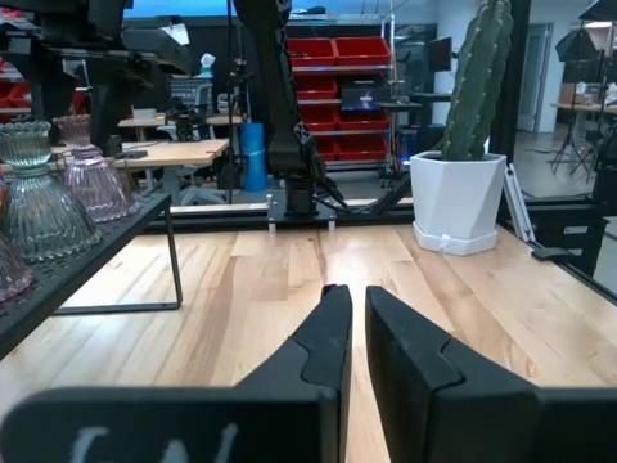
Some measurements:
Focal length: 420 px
If you measured from the camera, how much farther would the spot at x=572, y=79 be than the spot at x=198, y=122 (m)?

Depth difference is 1.08 m.

What distance separates the spot at x=548, y=104 from the spot at x=572, y=79 (m)?

roughly 0.30 m

How far away from the viewer does the spot at x=293, y=189 sit (m)?

About 0.75 m.

